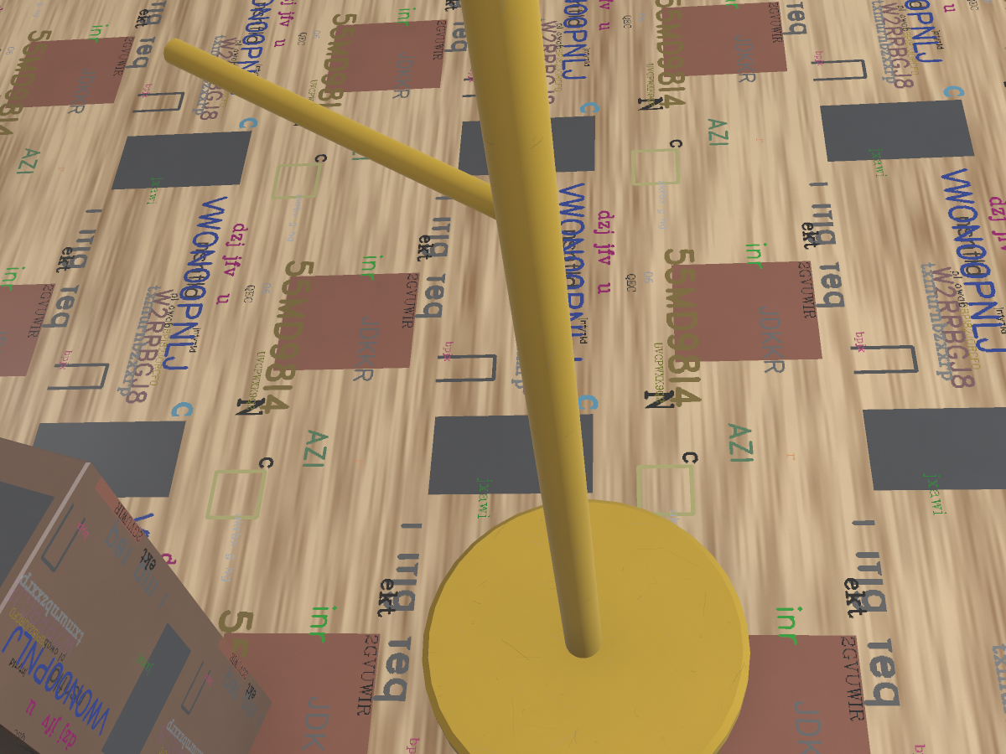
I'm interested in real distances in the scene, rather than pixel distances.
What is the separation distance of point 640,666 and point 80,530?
0.24 meters

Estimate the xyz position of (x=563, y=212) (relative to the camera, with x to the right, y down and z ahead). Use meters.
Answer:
(0.032, -0.088, 0.653)

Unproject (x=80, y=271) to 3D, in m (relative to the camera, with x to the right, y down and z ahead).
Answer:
(-0.231, -0.058, 0.666)

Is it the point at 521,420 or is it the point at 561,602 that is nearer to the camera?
the point at 561,602

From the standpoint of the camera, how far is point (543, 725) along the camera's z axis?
1.586 feet

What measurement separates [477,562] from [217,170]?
304 mm

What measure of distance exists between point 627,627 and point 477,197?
0.26 meters

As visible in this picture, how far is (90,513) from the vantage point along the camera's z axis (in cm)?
35.6

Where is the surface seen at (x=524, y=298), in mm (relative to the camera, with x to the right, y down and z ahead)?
(5, -19, 303)

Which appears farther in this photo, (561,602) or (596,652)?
(596,652)

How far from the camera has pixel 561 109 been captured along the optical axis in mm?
698

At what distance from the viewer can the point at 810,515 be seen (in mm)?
538

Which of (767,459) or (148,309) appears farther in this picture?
(148,309)

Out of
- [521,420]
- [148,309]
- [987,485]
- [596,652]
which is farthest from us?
[148,309]

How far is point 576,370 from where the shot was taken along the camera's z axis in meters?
0.59

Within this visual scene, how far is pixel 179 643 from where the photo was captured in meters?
0.43

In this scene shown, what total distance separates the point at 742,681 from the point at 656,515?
8.2cm

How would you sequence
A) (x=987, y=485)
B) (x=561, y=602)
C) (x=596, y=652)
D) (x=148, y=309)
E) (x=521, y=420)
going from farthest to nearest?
(x=148, y=309) → (x=521, y=420) → (x=987, y=485) → (x=596, y=652) → (x=561, y=602)

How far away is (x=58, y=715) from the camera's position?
363mm

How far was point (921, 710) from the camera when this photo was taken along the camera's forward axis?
0.48m

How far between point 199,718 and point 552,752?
0.14 meters

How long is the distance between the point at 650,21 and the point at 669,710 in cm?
42.7

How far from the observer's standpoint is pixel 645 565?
0.52m
